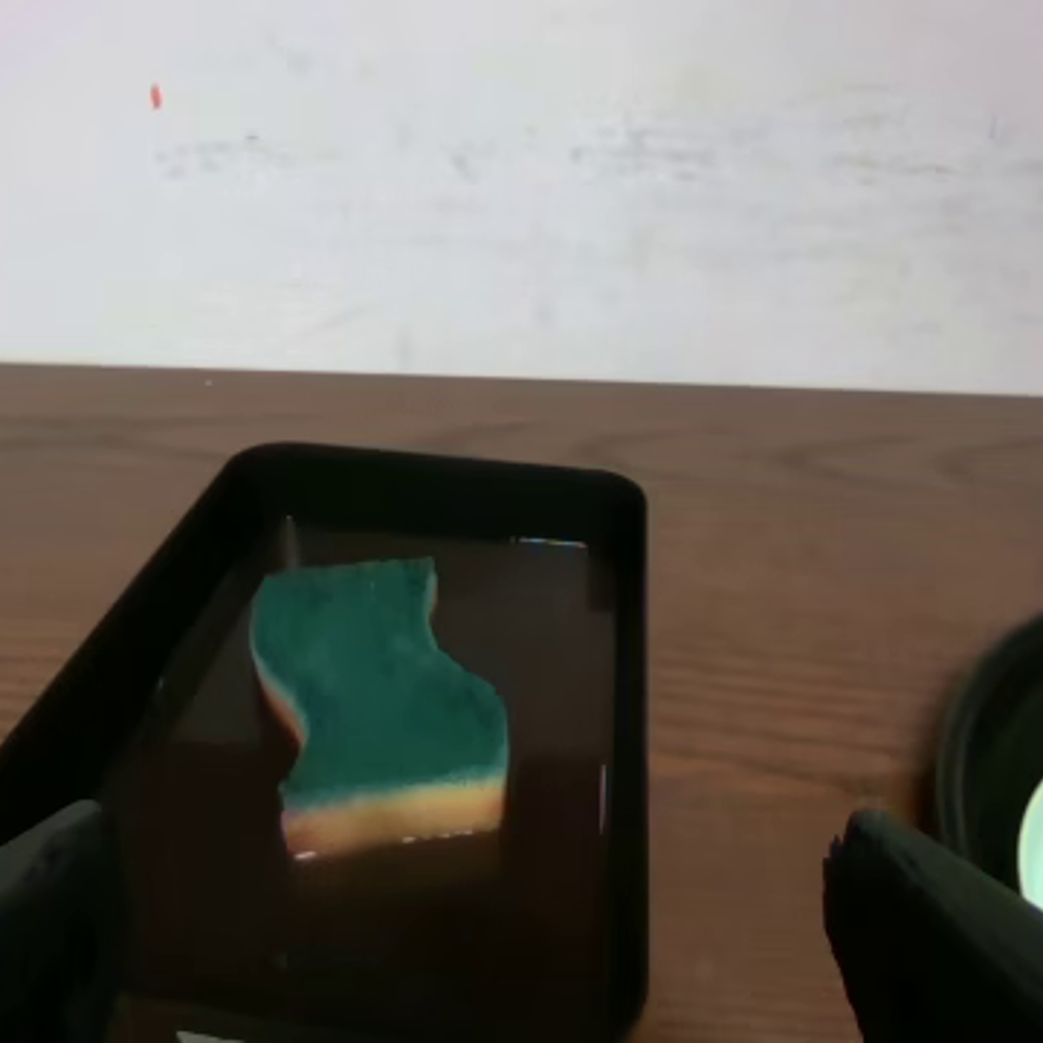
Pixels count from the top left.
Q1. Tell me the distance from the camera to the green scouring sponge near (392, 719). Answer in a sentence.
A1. Judging by eye, the green scouring sponge near (392, 719) is 0.301 m from the camera.

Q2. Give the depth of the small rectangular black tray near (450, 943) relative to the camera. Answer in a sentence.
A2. From the viewpoint of this photo, the small rectangular black tray near (450, 943) is 0.265 m away.

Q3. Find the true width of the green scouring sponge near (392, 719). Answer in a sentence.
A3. The breadth of the green scouring sponge near (392, 719) is about 0.069 m.

